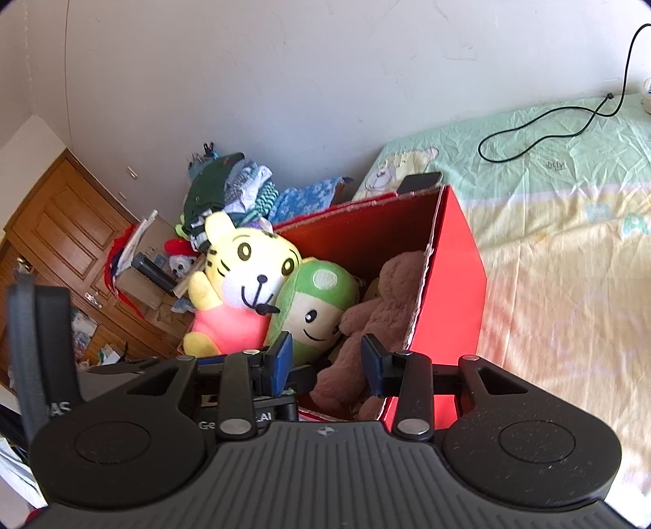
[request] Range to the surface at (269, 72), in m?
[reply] 0.618 meters
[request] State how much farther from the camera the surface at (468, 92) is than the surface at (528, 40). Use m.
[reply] 0.147 meters
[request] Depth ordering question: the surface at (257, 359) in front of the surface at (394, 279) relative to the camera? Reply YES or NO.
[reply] YES
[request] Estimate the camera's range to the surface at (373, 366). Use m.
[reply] 0.101 meters
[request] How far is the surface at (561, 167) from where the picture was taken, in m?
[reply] 0.299 meters
